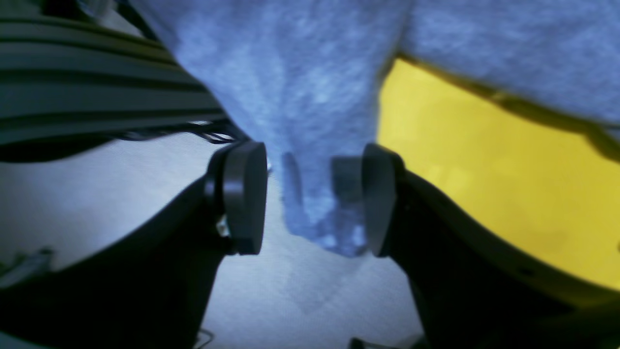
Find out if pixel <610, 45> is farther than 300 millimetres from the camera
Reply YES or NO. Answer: NO
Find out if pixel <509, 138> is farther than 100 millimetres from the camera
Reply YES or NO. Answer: YES
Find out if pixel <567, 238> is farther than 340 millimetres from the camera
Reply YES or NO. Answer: NO
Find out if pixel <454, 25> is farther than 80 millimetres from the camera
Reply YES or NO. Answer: YES
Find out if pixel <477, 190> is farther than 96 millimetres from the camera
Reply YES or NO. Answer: YES
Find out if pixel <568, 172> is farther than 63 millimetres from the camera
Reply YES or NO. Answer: YES
